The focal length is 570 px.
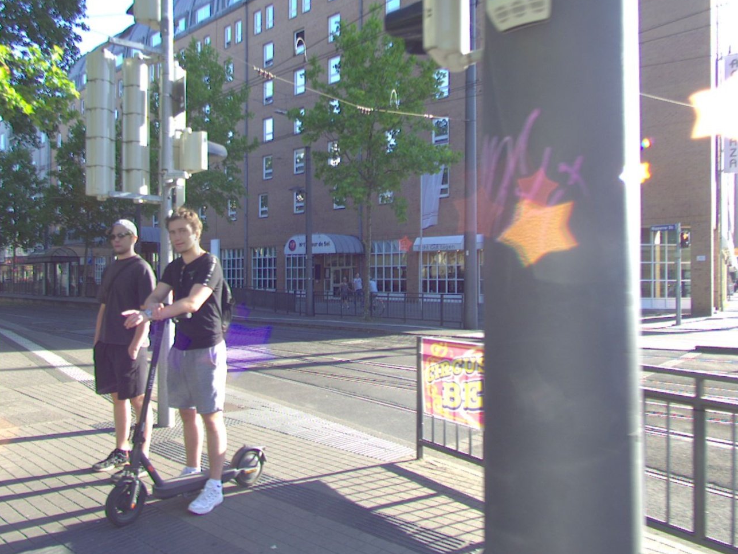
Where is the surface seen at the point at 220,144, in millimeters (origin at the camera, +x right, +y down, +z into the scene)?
(-1510, -1310, 5691)

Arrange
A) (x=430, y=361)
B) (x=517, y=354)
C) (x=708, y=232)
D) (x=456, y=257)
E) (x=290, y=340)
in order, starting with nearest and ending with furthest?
(x=430, y=361)
(x=517, y=354)
(x=290, y=340)
(x=708, y=232)
(x=456, y=257)

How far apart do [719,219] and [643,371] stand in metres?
24.0

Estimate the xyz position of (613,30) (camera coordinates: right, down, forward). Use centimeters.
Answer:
(70, -70, 172)

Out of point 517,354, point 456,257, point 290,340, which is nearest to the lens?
point 517,354

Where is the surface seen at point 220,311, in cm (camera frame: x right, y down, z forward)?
(-95, 21, 356)

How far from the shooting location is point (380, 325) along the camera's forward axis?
17.1m

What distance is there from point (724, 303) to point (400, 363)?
82.9 ft

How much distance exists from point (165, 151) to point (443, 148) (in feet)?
46.3

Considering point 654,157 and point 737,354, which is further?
point 654,157

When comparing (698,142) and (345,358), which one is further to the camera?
(698,142)

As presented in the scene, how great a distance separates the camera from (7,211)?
4301 centimetres

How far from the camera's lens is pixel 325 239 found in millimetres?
34636

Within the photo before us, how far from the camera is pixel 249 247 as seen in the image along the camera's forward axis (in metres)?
43.7

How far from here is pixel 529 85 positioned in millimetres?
1845

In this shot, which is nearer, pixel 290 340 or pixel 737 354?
pixel 737 354

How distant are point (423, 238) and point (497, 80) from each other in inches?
1256

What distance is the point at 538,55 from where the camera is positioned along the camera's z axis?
5.78 ft

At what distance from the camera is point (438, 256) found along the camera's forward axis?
33.3m

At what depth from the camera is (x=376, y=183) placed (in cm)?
2046

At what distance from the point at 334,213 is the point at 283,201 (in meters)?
5.08

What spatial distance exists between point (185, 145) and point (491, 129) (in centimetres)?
419

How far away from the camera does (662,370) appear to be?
9858 mm
